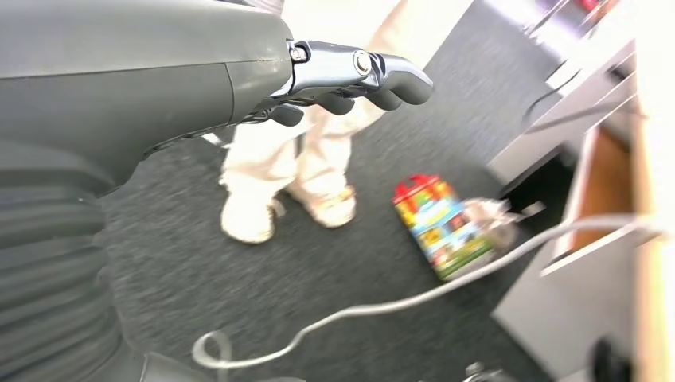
<question>How far from the camera would you say point (239, 220) is? A rough figure will do.</question>
<answer>966 millimetres.</answer>
